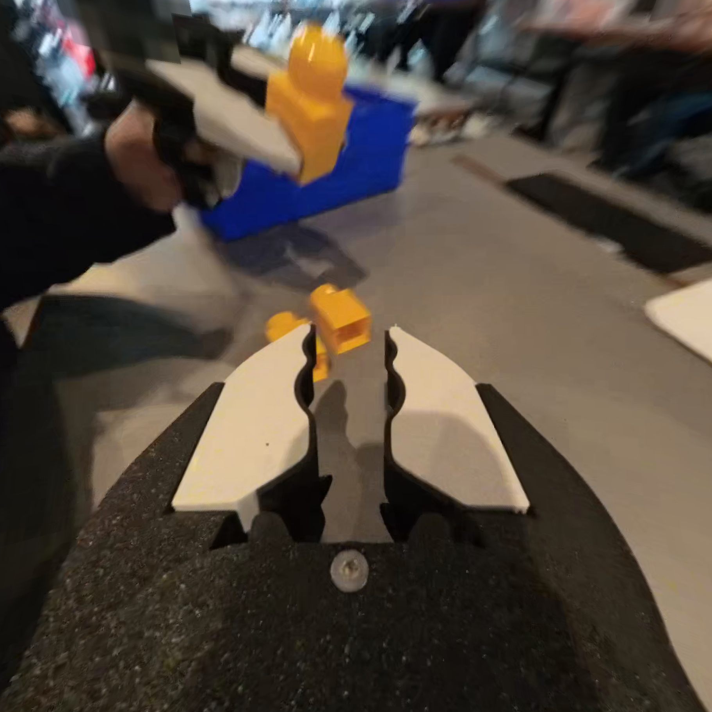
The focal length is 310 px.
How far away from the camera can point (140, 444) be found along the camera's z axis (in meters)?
0.20

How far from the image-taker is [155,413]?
0.724 ft

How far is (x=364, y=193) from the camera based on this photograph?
1.417 ft

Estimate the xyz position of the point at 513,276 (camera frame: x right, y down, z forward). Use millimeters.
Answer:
(161, -82, 326)

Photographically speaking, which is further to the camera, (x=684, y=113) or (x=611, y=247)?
(x=684, y=113)

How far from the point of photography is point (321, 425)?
8.51 inches

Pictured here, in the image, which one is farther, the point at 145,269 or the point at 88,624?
the point at 145,269

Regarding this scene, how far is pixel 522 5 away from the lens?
9.420ft

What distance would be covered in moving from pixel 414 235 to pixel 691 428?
296 millimetres

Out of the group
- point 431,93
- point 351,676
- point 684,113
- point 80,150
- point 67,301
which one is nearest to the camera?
point 351,676

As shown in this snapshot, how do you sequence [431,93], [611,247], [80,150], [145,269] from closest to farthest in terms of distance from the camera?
[80,150] → [145,269] → [611,247] → [431,93]

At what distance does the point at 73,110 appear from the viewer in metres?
2.08

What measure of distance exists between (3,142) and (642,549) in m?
1.40

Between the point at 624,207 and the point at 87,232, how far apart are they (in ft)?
1.97

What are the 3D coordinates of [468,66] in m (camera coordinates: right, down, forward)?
(0.932, -2.406, 2.623)

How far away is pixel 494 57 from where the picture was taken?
4268 mm

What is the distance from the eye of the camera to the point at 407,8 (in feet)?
7.88

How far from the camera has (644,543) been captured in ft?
0.57

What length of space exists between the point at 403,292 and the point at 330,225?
0.510ft

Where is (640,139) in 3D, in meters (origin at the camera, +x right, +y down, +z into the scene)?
(1.485, -1.136, 1.670)

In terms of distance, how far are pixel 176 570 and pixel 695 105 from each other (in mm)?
2466

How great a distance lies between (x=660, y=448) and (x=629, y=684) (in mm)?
235
